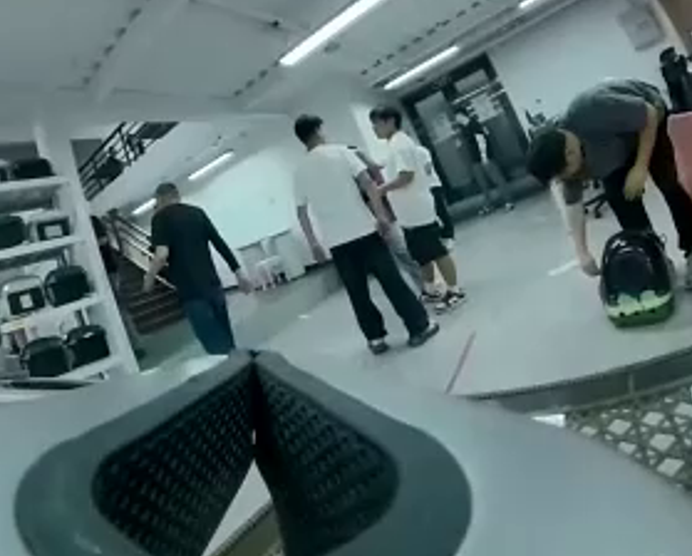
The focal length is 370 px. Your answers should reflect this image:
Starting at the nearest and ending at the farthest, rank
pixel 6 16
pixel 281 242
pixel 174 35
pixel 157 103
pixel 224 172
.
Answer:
pixel 6 16 → pixel 174 35 → pixel 157 103 → pixel 224 172 → pixel 281 242

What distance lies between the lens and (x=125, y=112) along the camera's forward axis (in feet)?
9.468

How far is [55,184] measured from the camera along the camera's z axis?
1993mm

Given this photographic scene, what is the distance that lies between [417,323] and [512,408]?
2094 millimetres

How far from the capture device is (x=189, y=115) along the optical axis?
3.549 meters

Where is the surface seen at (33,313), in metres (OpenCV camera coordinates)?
(-1.827, 0.334, 1.820)

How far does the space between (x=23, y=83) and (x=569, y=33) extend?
6.871 metres

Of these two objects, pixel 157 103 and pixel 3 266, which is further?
pixel 157 103

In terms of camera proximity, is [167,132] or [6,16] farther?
[167,132]

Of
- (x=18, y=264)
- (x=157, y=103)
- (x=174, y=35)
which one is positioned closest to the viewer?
(x=18, y=264)

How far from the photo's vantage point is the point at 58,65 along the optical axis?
81.08 inches

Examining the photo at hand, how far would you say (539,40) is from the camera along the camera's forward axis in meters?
4.704

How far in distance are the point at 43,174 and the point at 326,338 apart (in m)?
2.671

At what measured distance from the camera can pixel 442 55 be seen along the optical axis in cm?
455.3

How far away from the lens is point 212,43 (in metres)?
2.787

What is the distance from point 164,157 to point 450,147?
4.004 meters

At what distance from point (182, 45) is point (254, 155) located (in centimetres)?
211.9

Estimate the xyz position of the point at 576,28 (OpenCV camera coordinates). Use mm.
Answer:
(3634, -3338, 4521)

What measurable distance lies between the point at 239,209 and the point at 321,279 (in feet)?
4.904

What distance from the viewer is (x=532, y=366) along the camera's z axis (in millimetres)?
1901

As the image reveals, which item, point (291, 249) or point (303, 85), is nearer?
point (303, 85)

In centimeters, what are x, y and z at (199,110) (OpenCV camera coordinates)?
(-161.8, -184.8, 368.2)

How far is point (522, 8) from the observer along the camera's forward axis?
14.027ft
